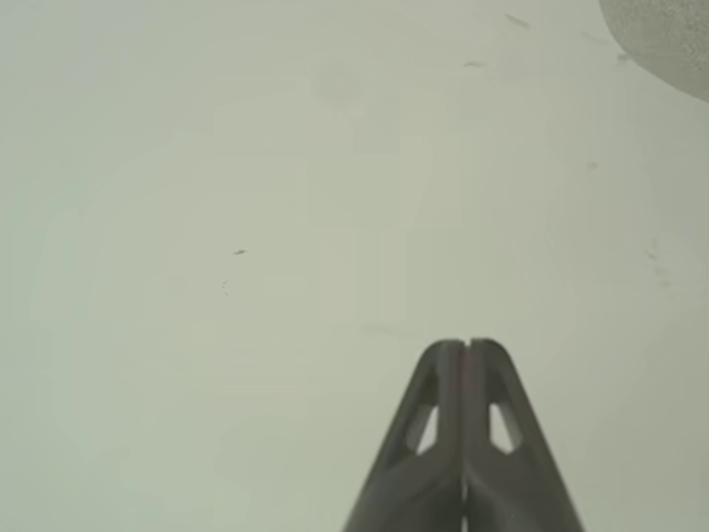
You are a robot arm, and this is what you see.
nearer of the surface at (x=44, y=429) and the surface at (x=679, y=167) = surface at (x=679, y=167)
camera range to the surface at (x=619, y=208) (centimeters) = 61.1
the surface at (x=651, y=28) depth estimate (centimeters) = 34.1
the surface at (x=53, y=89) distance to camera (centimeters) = 60.6
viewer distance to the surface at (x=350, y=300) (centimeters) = 65.5
